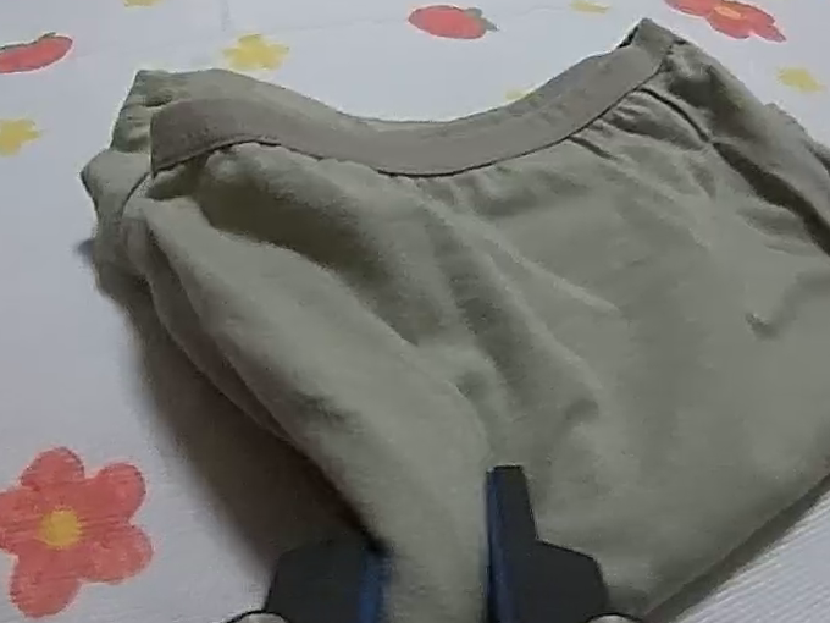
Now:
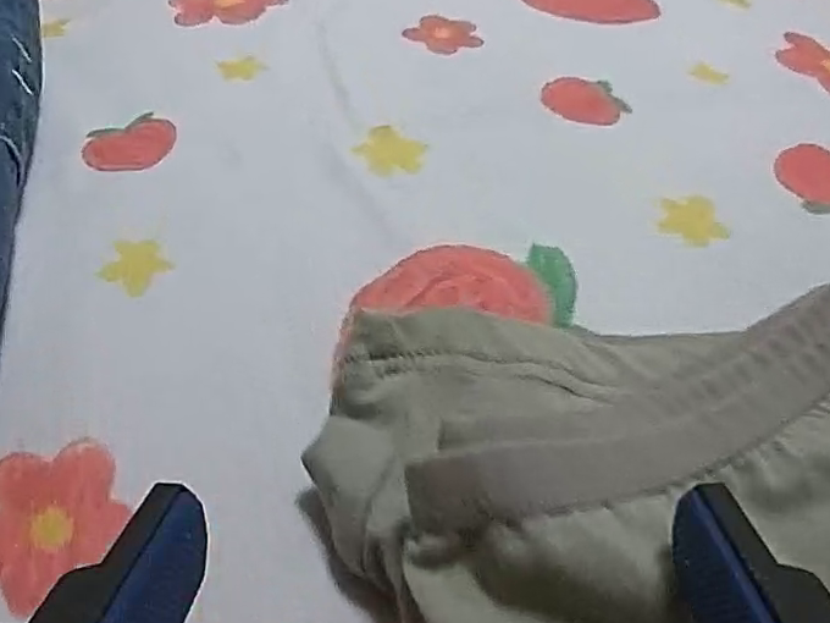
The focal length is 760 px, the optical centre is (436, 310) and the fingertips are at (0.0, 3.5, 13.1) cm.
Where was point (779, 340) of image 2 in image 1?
[516, 105]
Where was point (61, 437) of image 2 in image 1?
out of view
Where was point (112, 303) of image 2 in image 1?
out of view
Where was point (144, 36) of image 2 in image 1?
out of view
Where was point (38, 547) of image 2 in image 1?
out of view
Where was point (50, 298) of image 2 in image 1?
out of view
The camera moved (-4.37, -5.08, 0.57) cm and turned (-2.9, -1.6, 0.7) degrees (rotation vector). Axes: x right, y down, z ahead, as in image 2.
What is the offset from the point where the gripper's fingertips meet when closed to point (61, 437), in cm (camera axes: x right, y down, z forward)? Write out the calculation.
Match in image 1: out of view, so can't triangulate
Depth by eye ≈ 16.3 cm
Right of the camera ≈ -8.9 cm
Down from the camera ≈ 3.0 cm
From the fingertips = (right, down, depth) − fingertips = (-8.9, 3.0, 16.3) − (0.0, 3.5, 13.1) = (-8.9, -0.5, 3.2) cm
If I closed now, would that point be between the fingertips? no
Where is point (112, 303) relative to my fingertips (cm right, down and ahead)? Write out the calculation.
Match in image 1: out of view, so can't triangulate
Depth by eye ≈ 19.3 cm
Right of the camera ≈ -8.8 cm
Down from the camera ≈ -0.2 cm
From the fingertips = (right, down, depth) − fingertips = (-8.8, -0.2, 19.3) − (0.0, 3.5, 13.1) = (-8.8, -3.7, 6.2) cm
If I closed now, would that point be between the fingertips? no
